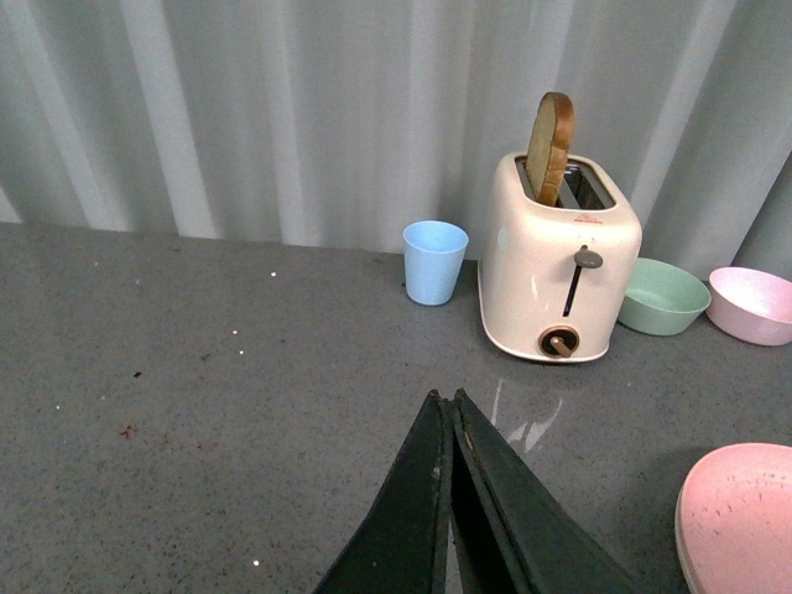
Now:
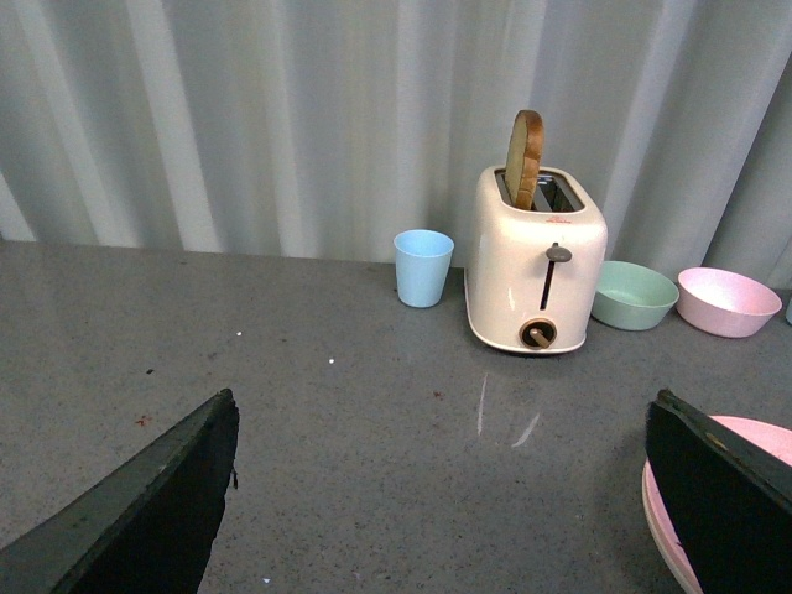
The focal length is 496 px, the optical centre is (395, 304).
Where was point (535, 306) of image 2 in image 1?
[557, 312]
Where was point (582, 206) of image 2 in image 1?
[612, 202]
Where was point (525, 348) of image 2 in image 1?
[544, 356]
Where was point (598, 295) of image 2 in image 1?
[625, 300]
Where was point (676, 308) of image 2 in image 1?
[706, 312]
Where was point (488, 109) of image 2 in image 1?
[509, 89]
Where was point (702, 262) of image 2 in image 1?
[734, 259]
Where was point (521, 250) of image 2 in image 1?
[545, 251]
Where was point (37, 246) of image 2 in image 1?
[22, 229]
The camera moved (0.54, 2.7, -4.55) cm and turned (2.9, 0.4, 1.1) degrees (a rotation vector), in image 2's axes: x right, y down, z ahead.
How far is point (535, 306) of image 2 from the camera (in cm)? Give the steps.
In image 1: (557, 312)
Lens distortion: small
Without the rotation = (557, 312) rotated by (-2.9, -0.4, -1.1) degrees = (554, 334)
Shift in y = 334 - 306 = 28 px
Pixels from centre = 334 - 304 = 30 px
Depth = (focal length * move down - pixels from centre * move ahead) / shift = (496 * 2.7 - 30 * (-4.55)) / 28 = (1339.2 - (-136.5)) / 28 = 1475.7 / 28 = 52.7 cm
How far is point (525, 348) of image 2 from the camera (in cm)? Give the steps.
In image 1: (544, 356)
Lens distortion: small
Without the rotation = (544, 356) rotated by (-2.9, -0.4, -1.1) degrees = (542, 379)
Shift in y = 379 - 348 = 31 px
Pixels from centre = 379 - 304 = 75 px
Depth = (focal length * move down - pixels from centre * move ahead) / shift = (496 * 2.7 - 75 * (-4.55)) / 31 = (1339.2 - (-341.25)) / 31 = 1680.45 / 31 = 54.2 cm
